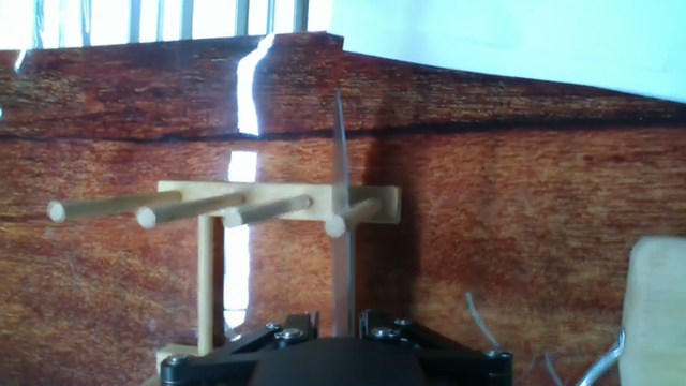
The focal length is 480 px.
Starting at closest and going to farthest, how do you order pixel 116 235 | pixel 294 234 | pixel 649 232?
1. pixel 649 232
2. pixel 294 234
3. pixel 116 235

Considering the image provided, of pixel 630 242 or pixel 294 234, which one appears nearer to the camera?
pixel 630 242

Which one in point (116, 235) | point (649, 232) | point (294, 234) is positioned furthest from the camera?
point (116, 235)

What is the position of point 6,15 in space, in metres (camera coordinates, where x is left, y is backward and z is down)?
(0.251, -0.356, -0.128)

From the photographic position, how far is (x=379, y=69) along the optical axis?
0.291m

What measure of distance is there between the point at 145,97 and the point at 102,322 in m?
0.162

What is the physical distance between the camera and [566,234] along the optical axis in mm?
268

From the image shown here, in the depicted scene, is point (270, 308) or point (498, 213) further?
point (270, 308)

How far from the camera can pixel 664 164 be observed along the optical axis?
25.5cm

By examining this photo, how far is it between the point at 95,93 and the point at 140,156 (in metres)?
0.056

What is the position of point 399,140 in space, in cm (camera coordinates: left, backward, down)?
(-3.2, -28.9, -2.8)

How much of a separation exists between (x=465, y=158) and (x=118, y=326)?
264 mm

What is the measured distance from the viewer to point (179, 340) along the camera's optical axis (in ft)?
1.083

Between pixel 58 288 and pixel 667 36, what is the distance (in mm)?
417

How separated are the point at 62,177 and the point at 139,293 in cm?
10.1

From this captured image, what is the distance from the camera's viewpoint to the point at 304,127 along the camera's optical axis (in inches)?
11.93

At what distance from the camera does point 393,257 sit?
29.2cm

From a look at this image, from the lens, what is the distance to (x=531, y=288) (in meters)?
0.273

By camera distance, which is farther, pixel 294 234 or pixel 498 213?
pixel 294 234

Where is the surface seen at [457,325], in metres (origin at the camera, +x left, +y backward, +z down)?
(-0.065, -0.284, 0.080)

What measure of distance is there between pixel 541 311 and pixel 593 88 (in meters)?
0.125

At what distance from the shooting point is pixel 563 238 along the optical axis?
10.57 inches

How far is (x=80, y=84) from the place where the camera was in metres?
0.342
